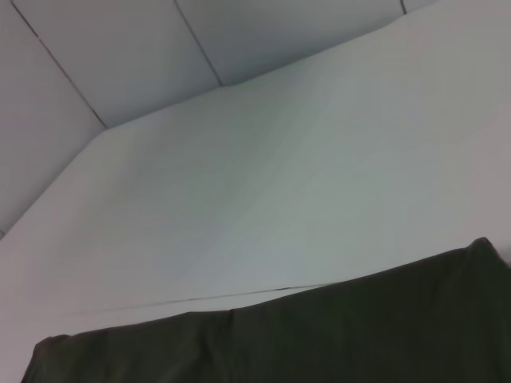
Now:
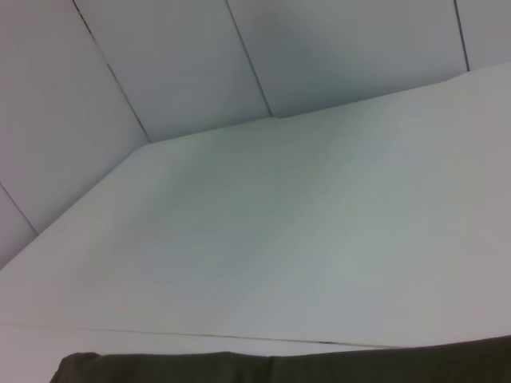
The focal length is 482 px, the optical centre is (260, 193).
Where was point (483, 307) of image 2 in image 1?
[421, 232]
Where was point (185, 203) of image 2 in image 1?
[144, 182]
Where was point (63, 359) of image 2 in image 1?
[36, 345]
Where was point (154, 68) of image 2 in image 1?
[98, 51]
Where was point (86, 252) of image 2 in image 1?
[51, 243]
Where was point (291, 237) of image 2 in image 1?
[246, 197]
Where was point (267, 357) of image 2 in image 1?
[228, 311]
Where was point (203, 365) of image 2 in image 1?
[168, 329]
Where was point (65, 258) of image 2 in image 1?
[32, 252]
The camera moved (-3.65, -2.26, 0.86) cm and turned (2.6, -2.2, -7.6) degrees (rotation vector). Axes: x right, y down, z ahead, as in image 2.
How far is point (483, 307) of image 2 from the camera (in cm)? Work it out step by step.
In image 1: (421, 232)
Lens distortion: small
With the camera's turn undone = (421, 232) rotated by (-2.6, 2.2, 7.6) degrees = (435, 277)
Shift in x = 435 - 483 = -48 px
Pixels from centre = 435 - 260 = 175 px
Depth = (focal length * move right - pixels from centre * move ahead) / shift = (482 * (-3.65) - 175 * 0.86) / (-48) = (-1759.3 - 150.5) / (-48) = -1909.8 / (-48) = 39.8 cm
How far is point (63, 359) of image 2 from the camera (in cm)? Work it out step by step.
In image 1: (36, 345)
Lens distortion: small
With the camera's turn undone = (36, 345) rotated by (-2.6, 2.2, 7.6) degrees = (36, 337)
Shift in x = 36 - 63 = -27 px
Pixels from centre = 36 - 260 = -224 px
Depth = (focal length * move right - pixels from centre * move ahead) / shift = (482 * (-3.65) - (-224) * 0.86) / (-27) = (-1759.3 - (-192.64)) / (-27) = -1566.66 / (-27) = 58.0 cm
